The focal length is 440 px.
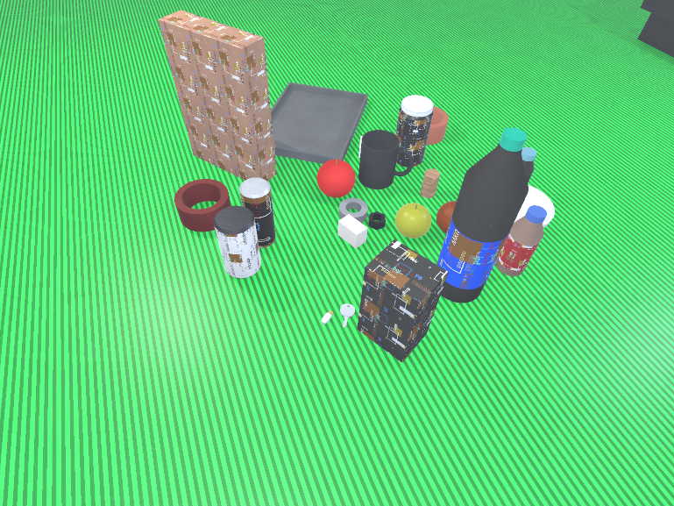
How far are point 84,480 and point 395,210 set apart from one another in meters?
0.684

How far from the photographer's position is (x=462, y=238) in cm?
65.8

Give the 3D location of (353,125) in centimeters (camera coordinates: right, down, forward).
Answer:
(4.1, -31.3, 107.4)

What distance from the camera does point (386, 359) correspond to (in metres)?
0.684

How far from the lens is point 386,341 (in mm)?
674

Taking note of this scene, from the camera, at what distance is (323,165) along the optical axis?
0.894m

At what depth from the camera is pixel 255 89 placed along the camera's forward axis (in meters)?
0.789

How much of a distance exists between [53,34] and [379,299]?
1.484 m

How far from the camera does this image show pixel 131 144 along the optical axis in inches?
40.65

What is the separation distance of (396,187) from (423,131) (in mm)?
130

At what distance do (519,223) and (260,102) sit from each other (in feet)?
1.687

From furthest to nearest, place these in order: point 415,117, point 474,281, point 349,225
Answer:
point 415,117 → point 349,225 → point 474,281

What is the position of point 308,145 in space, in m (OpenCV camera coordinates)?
(-0.067, -0.259, 1.047)

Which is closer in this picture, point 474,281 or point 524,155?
point 474,281

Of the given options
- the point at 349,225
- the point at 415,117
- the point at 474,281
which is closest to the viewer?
the point at 474,281

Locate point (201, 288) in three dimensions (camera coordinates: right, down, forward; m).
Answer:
(-0.238, 0.061, 0.763)

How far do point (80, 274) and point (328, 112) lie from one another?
70.1 centimetres

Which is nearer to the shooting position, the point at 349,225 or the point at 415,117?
the point at 349,225

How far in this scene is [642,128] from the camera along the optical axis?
1146mm

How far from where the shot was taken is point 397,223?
833 millimetres

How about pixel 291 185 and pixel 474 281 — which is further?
pixel 291 185

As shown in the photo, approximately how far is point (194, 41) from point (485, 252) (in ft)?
2.022

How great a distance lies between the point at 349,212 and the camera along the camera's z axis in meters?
0.873
